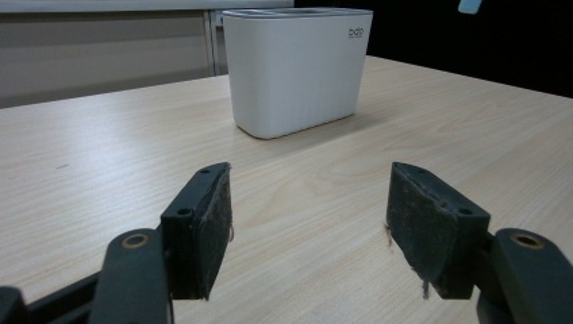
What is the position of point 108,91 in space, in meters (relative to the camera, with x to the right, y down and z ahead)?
(-0.867, -0.347, 1.420)

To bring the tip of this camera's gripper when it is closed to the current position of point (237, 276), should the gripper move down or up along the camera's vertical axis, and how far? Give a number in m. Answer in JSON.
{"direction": "down", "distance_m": 0.053}

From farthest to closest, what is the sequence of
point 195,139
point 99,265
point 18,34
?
point 18,34 → point 195,139 → point 99,265

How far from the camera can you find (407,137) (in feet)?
1.010

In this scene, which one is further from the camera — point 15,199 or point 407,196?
point 15,199

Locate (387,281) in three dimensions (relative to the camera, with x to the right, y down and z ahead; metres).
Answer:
(0.053, 0.063, 0.155)

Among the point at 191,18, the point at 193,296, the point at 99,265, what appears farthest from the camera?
the point at 191,18

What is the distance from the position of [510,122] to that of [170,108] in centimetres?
41.4

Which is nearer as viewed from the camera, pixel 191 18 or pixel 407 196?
pixel 407 196

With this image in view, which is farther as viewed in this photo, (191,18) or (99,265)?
(191,18)

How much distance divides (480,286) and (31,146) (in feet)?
1.159

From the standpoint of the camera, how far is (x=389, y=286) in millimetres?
152

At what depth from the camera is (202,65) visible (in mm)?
1628

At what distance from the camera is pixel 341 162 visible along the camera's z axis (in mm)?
260

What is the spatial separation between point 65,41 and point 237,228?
1513mm

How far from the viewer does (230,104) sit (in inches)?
15.10

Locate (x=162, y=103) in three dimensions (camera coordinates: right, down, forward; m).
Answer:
(-0.162, -0.077, 0.382)

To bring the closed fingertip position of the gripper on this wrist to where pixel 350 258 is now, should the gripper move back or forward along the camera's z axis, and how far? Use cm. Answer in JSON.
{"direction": "forward", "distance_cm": 5.4}

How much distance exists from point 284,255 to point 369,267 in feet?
0.157

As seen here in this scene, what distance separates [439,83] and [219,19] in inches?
53.47

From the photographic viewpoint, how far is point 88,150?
26.8cm

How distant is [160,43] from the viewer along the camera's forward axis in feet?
4.796

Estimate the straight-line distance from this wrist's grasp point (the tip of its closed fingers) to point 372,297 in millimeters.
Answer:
77

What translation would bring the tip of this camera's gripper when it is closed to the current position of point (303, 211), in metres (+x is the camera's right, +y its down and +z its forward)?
(0.002, 0.026, 0.089)

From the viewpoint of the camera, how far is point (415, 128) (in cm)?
32.6

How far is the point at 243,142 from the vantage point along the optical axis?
290 mm

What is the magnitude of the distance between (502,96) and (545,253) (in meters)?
0.471
